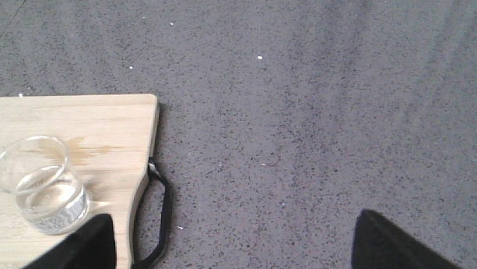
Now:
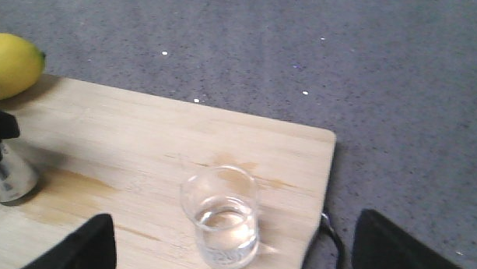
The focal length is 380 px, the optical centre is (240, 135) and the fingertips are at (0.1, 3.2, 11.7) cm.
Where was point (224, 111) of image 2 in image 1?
[46, 97]
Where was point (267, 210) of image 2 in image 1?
[97, 173]
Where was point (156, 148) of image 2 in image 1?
out of view
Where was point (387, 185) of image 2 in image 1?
[205, 128]
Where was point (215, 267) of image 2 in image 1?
[49, 233]
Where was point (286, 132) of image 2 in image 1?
[111, 104]
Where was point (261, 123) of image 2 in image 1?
[85, 101]
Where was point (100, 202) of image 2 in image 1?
out of view
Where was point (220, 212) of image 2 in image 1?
[46, 184]
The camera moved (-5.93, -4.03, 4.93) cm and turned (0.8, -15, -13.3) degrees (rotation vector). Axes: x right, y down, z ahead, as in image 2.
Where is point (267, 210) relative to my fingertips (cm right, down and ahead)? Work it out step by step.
Match in image 1: (97, 173)
Lens distortion: small
Without the rotation = (97, 173) rotated by (-0.8, 15, 13.3) degrees = (197, 155)
Disparity in x = 197 - 267 = -70 px
Pixels from centre = 197 - 240 = -43 px
Depth = (focal length * move right - pixels from centre * move ahead) / disparity = (380 * (-5.93) - (-43) * 4.93) / (-70) = (-2253.4 - (-211.99)) / (-70) = -2041.41 / (-70) = 29.2 cm
Right of the camera = (x - centre x) * depth / focal length = (267 - 240) * 29.2 / 380 = 2.1 cm
Down from the camera = (y - centre y) * depth / focal length = (210 - 135) * 29.2 / 380 = 5.8 cm
Offset = (right, down, depth) - fingertips = (2.1, 5.8, 29.2) - (0.1, 3.2, 11.7) = (2.0, 2.6, 17.5) cm
Between the fingers? no
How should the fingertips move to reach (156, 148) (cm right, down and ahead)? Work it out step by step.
Match in image 1: out of view, so can't triangulate
Estimated depth ~ 34.6 cm
Right of the camera = (x - centre x) * depth / focal length = (156 - 240) * 34.6 / 380 = -7.6 cm
Down from the camera = (y - centre y) * depth / focal length = (148 - 135) * 34.6 / 380 = 1.2 cm
Offset = (right, down, depth) - fingertips = (-7.6, 1.2, 34.6) - (0.1, 3.2, 11.7) = (-7.7, -2.0, 22.9) cm
Between the fingers? no
